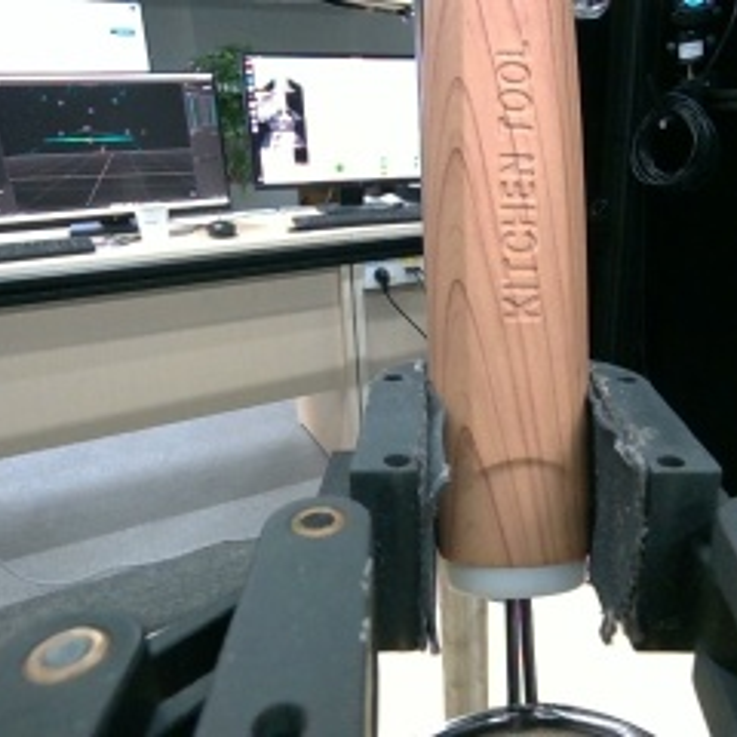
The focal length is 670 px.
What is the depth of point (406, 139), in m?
2.099
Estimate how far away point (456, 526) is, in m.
0.095
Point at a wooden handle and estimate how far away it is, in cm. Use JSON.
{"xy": [499, 53], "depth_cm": 9.5}
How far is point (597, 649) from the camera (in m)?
0.478
